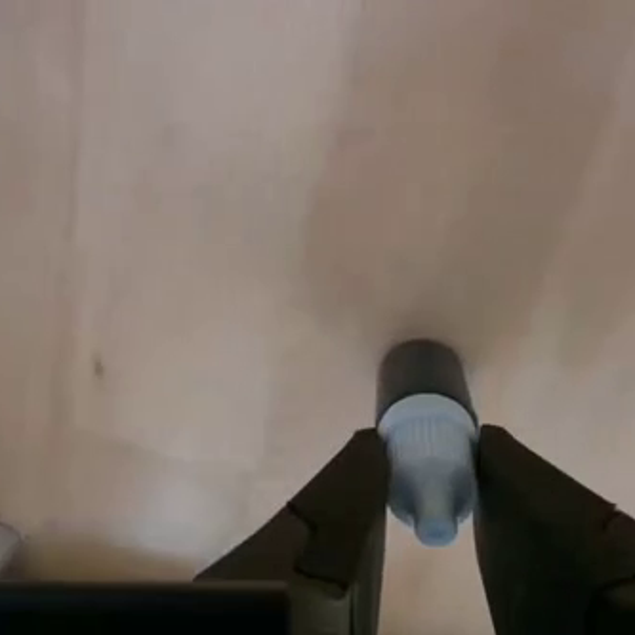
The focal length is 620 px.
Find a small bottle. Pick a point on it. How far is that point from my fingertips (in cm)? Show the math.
Where the fingertips would meet: pixel (407, 457), depth ≈ 11.0 cm
Small bottle: pixel (428, 418), depth ≈ 10.0 cm
Forward = object depth - fingertip depth = 10.0 - 11.0 = -1.0 cm
Right of the fingertips ≈ 0.2 cm
Down from the fingertips ≈ -0.8 cm
Distance = sqrt(forward^2 + right^2 + down^2) = sqrt((-1.0)^2 + 0.2^2 + (-0.8)^2) = 1.3 cm
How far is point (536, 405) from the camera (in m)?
0.133
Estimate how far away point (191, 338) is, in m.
0.132
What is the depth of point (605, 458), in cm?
13.7
